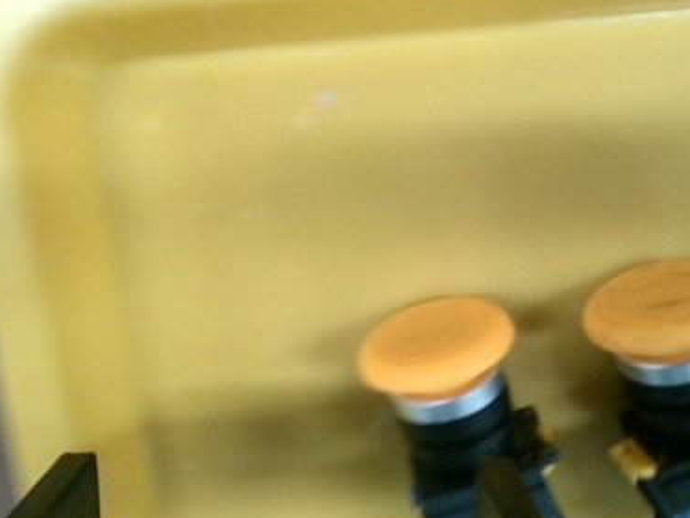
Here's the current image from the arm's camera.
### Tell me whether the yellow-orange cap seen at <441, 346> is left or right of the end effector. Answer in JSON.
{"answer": "right"}

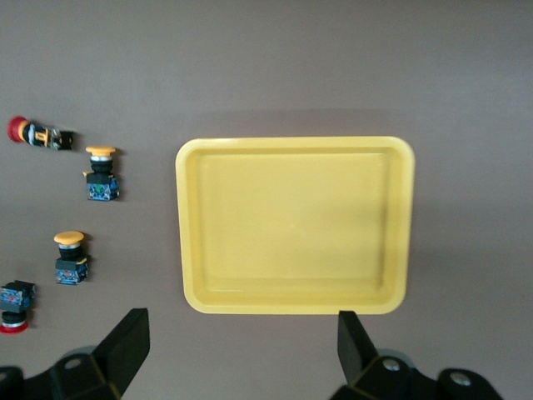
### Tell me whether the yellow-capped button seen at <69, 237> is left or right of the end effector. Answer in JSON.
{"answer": "left"}

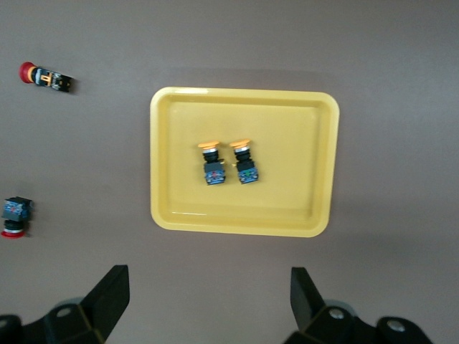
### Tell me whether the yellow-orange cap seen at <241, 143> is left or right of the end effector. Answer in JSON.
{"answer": "right"}

